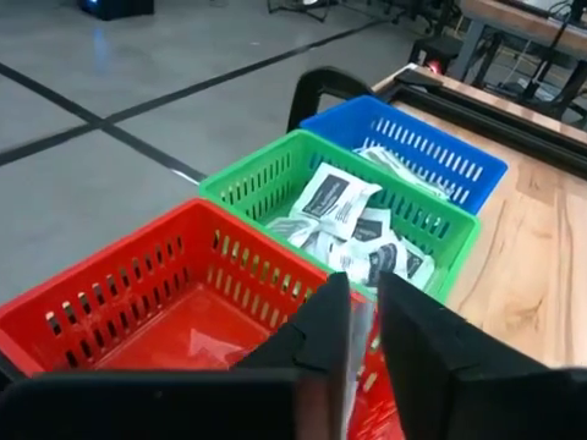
Q: The surface at (240, 231): how much farther than the surface at (393, 418)? Answer in a sentence.
A: The gap is 0.06 m.
Q: Which object lies further away from the lens, the surface at (175, 181) or the surface at (421, 113)? Answer in a sentence.
A: I'd go with the surface at (175, 181).
Q: What's the depth of the surface at (116, 83) in this frame? Tell me briefly.
A: About 2.29 m from the camera.
Q: How far off is the surface at (17, 185) from whoever took this picture? Tell me briefly.
A: Maybe 1.54 m.
Q: Given 1.5 m, is the surface at (265, 100) nearer the camera than that?
A: no
